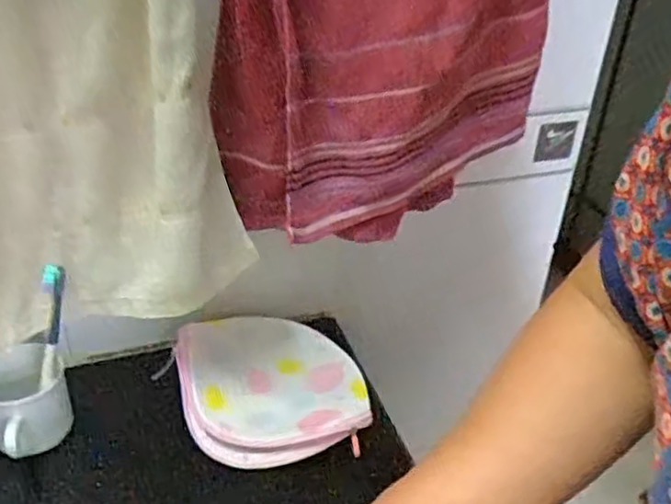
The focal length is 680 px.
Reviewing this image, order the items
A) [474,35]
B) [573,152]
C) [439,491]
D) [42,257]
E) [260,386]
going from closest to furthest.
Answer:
1. [439,491]
2. [474,35]
3. [42,257]
4. [260,386]
5. [573,152]

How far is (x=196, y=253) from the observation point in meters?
0.548

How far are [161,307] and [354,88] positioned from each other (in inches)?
9.58

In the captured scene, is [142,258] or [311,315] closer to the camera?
[142,258]

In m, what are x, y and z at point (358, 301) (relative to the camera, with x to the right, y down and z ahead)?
(0.028, 0.061, 0.840)

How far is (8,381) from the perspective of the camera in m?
0.653

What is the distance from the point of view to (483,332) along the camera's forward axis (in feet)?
3.020

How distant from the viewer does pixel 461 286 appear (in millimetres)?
877

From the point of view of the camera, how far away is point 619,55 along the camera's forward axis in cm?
73.7

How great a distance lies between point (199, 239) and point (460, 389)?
0.533m

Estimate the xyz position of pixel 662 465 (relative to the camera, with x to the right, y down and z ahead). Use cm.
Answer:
(13.4, 8.8, 27.8)

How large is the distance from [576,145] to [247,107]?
0.440m

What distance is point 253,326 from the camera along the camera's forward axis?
0.748 metres

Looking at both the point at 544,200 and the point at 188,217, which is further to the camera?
the point at 544,200

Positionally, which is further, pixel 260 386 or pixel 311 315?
pixel 311 315

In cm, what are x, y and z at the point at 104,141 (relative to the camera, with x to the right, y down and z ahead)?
(-17.6, -8.4, 51.6)

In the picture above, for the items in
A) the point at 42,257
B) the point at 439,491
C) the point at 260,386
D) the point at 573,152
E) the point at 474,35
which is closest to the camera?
the point at 439,491

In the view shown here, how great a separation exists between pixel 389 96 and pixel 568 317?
0.219 metres

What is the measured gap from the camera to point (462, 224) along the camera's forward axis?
819mm

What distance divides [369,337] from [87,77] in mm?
511

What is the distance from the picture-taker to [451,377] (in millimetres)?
935

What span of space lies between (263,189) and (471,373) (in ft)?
1.616

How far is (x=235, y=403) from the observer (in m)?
0.666
